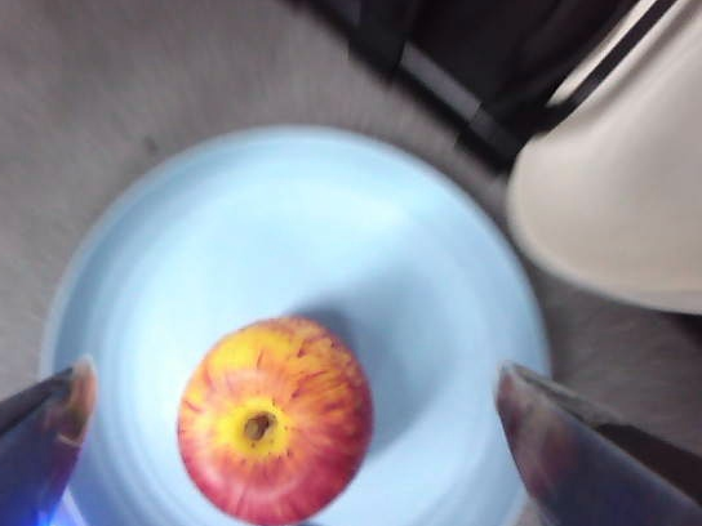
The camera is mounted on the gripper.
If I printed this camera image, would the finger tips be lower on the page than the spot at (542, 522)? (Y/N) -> N
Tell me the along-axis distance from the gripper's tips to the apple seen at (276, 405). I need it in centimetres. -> 3.4 centimetres
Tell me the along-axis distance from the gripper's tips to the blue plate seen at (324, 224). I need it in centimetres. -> 12.6 centimetres
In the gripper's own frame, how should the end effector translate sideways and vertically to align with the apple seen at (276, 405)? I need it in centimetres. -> left: 0.7 centimetres; down: 3.1 centimetres
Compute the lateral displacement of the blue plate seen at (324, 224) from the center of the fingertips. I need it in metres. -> right: 0.011 metres
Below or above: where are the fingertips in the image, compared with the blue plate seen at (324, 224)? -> below
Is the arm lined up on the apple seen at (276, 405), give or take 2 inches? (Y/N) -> Y
